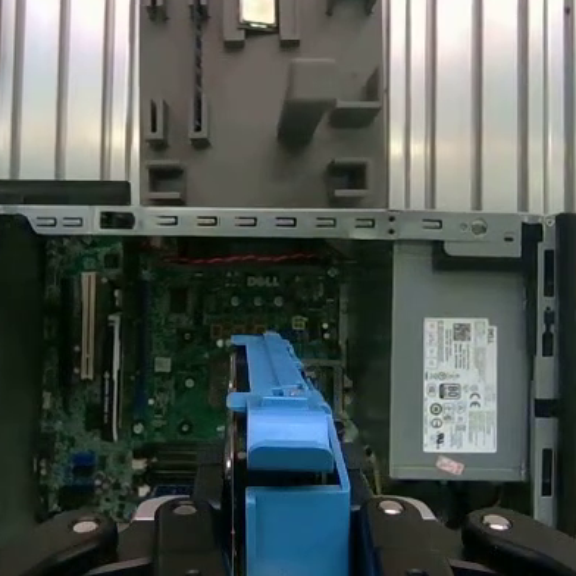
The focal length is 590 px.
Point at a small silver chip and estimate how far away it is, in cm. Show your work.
Location: (257, 0)
Edge pixels: (238, 8), (275, 8)
Size in the image = 275 − 238 = 37 px
True size ≈ 3.1 cm
Depth = focal length × true size ÷ size in the image = 590 × 3.1 ÷ 37 = 49.4 cm
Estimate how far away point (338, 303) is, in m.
0.477
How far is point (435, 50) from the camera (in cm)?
50.5
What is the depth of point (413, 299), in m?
0.338
